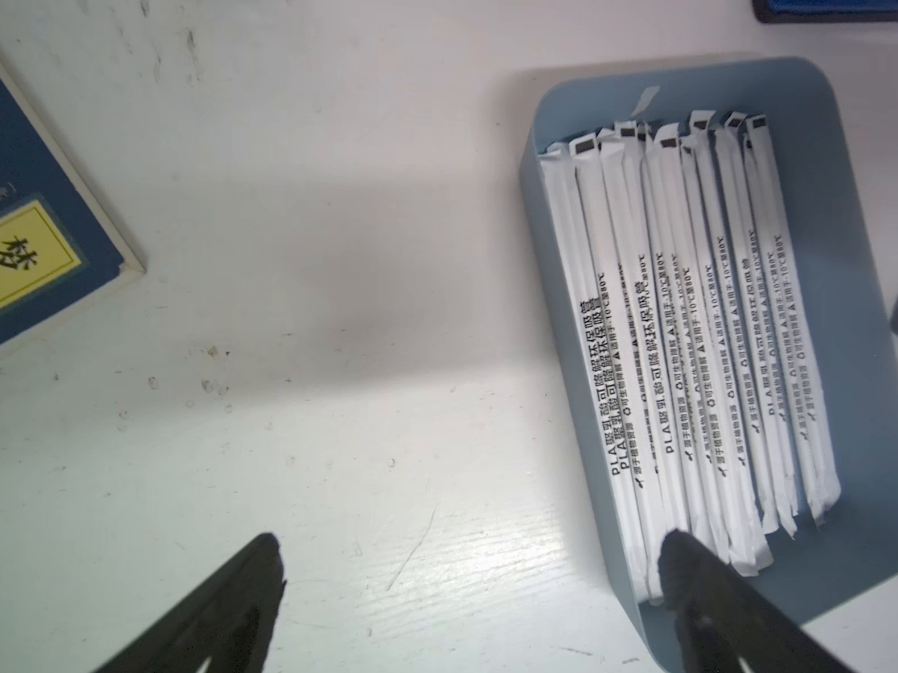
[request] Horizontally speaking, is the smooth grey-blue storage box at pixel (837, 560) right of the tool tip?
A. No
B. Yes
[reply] B
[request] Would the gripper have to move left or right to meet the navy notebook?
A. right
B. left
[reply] B
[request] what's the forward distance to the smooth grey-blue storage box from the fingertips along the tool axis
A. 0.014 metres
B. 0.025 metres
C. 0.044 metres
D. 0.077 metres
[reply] D
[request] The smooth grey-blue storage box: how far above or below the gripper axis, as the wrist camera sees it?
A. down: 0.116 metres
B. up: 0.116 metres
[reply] A
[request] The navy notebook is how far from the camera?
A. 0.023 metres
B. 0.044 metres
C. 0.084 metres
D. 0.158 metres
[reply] D
